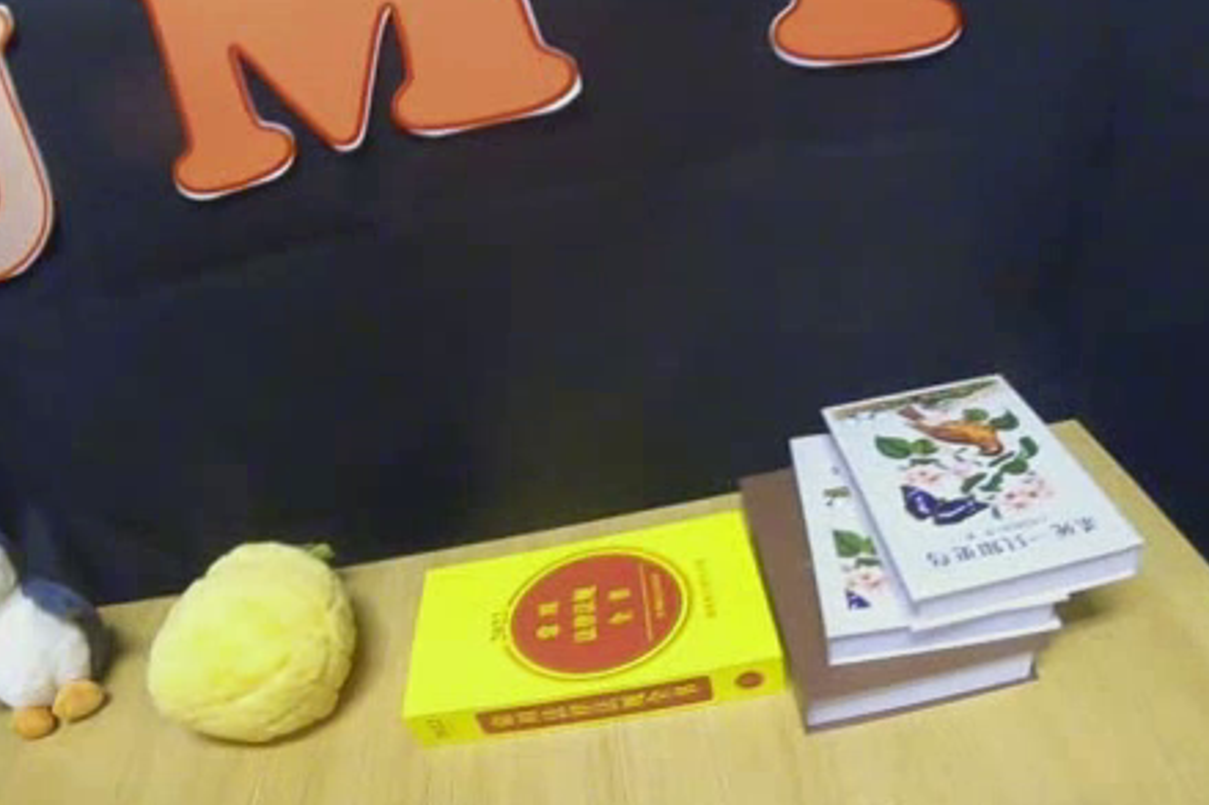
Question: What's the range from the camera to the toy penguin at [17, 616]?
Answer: Close to 64.7 cm.

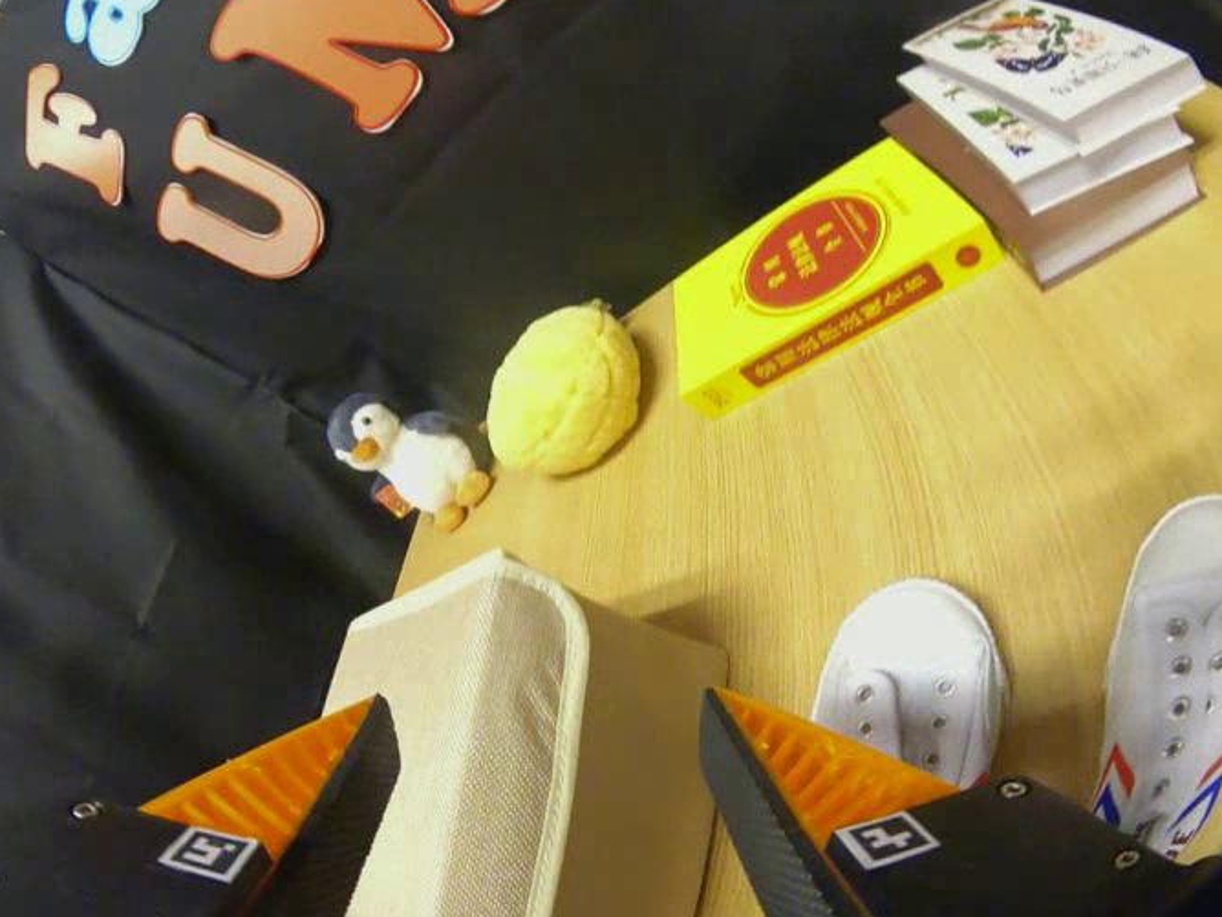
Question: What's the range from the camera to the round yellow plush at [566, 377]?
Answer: Close to 51.1 cm.

